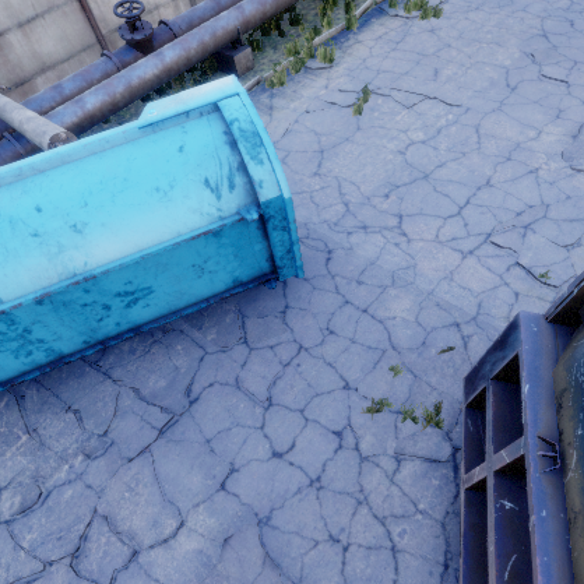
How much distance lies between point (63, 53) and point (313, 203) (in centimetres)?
760

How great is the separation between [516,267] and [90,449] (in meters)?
6.63

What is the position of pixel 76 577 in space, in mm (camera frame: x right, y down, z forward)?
(-2411, 3215, 4948)

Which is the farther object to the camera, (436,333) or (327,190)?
(327,190)

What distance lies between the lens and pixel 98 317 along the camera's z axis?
5.77 m

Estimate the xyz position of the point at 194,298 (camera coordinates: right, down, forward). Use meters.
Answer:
(-1.33, 0.11, 6.23)

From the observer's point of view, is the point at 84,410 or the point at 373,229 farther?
the point at 373,229

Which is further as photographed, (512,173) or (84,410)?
(512,173)

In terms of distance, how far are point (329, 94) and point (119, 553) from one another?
9.51 meters

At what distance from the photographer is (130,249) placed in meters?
5.16

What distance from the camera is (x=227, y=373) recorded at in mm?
6356

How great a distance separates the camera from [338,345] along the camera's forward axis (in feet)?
20.8

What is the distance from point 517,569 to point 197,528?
11.4ft

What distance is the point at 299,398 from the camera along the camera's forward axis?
595cm

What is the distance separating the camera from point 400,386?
19.1ft

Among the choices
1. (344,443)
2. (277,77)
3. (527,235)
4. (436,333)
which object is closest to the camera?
(344,443)

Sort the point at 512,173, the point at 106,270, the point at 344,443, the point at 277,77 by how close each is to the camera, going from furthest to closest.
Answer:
1. the point at 277,77
2. the point at 512,173
3. the point at 344,443
4. the point at 106,270

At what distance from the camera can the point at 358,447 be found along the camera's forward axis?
214 inches

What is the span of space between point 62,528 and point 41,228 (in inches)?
139

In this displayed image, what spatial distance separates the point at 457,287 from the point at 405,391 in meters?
1.92

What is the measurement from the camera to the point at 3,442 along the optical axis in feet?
20.4

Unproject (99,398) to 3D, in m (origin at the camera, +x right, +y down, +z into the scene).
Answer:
(-2.71, 1.53, 6.38)

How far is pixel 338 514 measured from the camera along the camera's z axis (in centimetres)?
500
